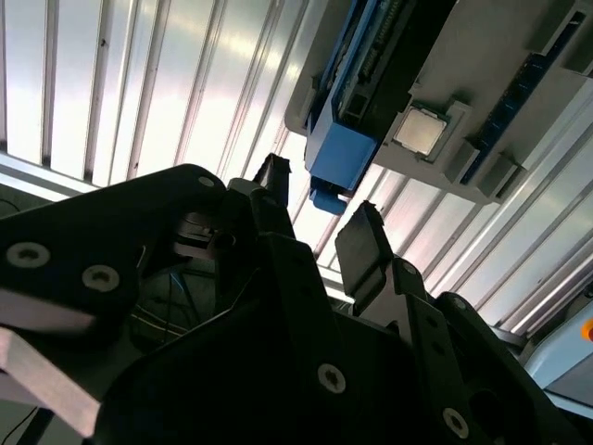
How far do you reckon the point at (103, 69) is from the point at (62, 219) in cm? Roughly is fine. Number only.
29
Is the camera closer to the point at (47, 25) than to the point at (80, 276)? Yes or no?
no
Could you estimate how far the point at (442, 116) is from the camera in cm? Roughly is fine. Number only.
29
